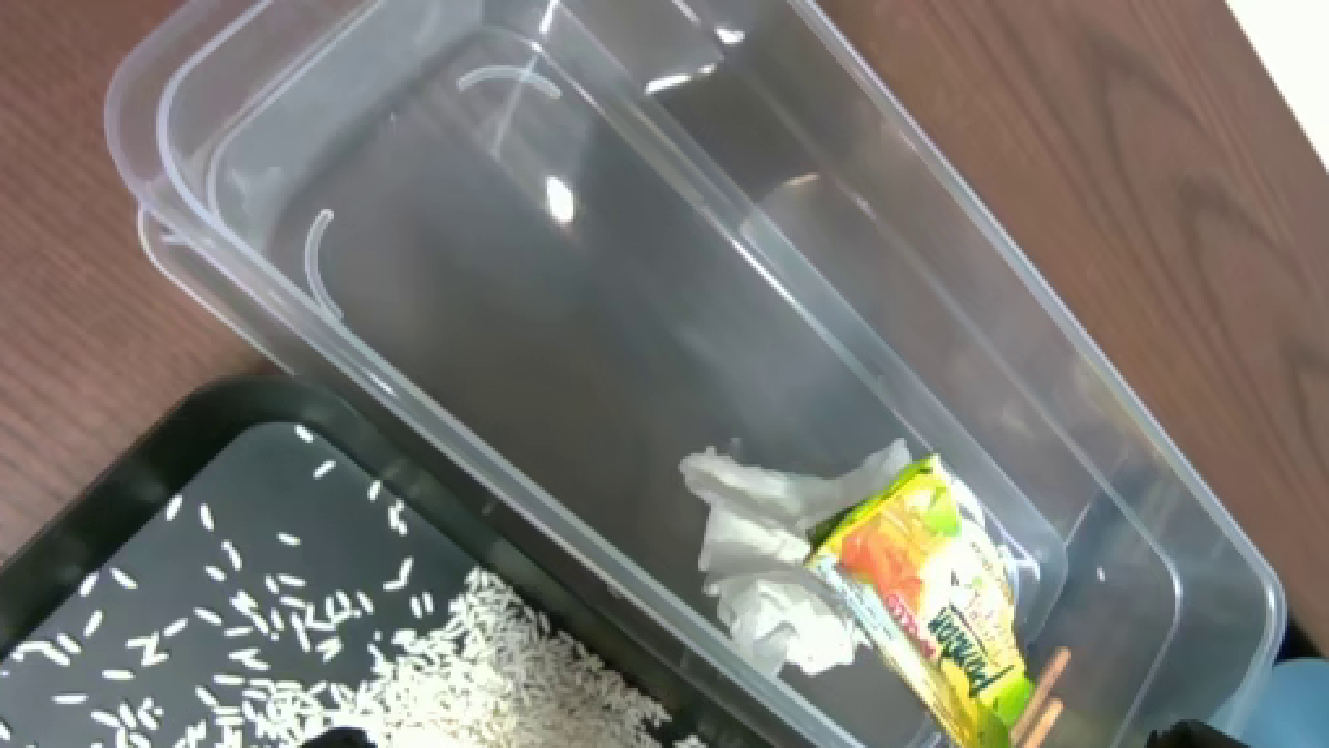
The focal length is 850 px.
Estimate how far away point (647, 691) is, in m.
0.285
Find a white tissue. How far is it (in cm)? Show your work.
Location: (767, 504)
Edges: (796, 474), (804, 669)
Span in pixels = √((804 - 796)² + (669 - 474)²) = 195 px
Physical span ≈ 6.4 cm
Depth = focal length × physical span / span in pixels = 850 × 6.4 / 195 = 27.9 cm
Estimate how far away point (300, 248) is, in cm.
23.7
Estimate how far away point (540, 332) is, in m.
0.268
